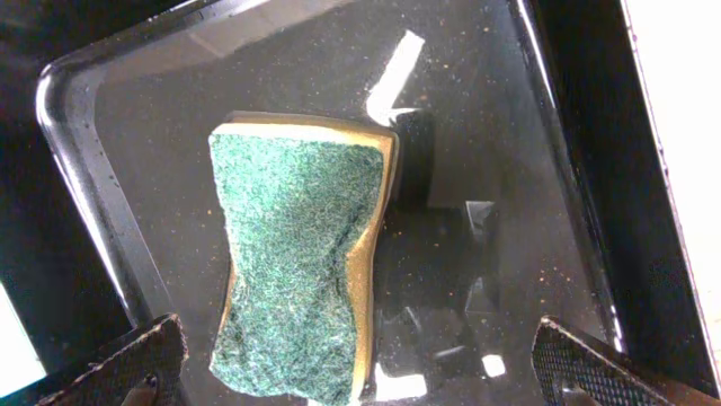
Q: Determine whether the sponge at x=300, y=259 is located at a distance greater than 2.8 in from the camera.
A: Yes
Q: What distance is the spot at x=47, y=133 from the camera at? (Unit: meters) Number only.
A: 0.136
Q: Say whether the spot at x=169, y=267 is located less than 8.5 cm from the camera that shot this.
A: No
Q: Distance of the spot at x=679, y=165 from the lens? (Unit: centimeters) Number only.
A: 12.8
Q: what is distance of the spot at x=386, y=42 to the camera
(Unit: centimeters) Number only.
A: 12.6
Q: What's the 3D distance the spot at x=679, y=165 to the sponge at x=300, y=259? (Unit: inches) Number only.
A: 5.4
